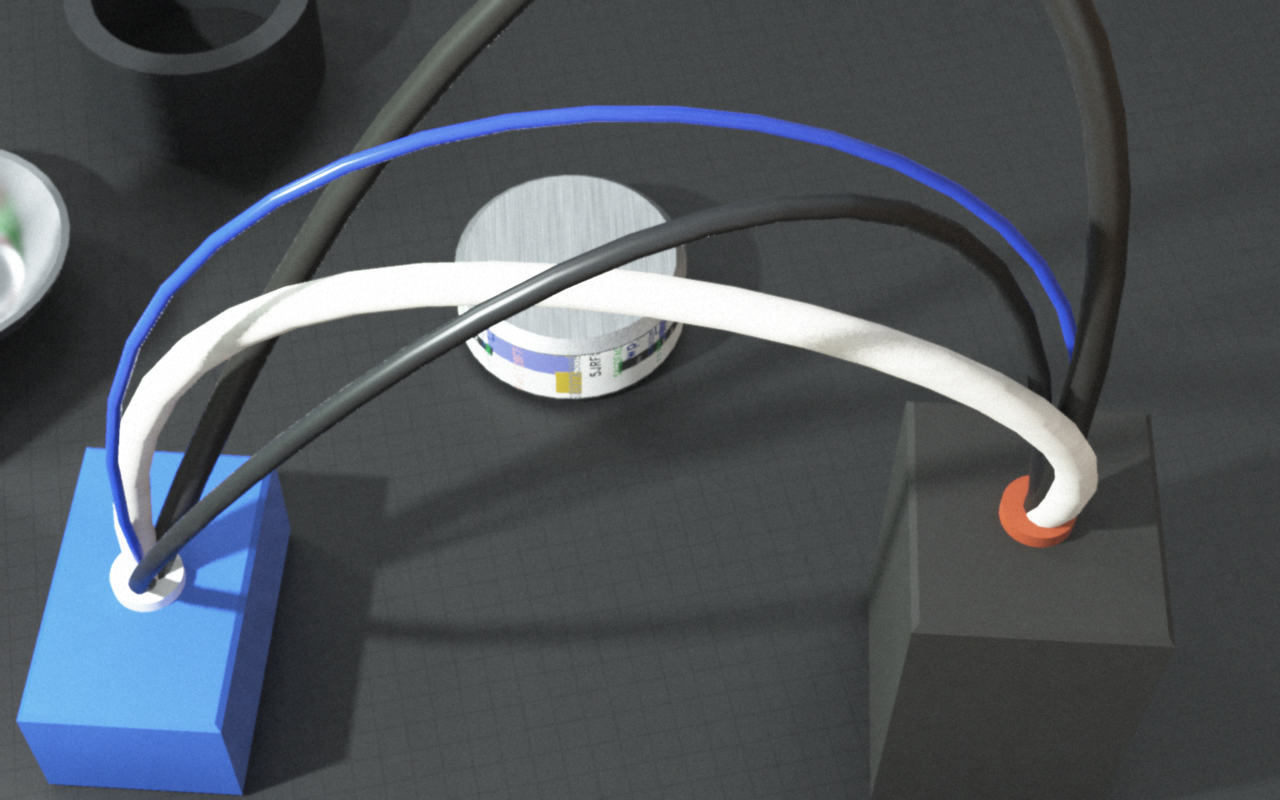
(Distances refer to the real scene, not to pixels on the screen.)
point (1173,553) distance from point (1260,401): 78 millimeters
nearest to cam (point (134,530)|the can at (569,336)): Point (134,530)
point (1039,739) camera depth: 621 millimeters
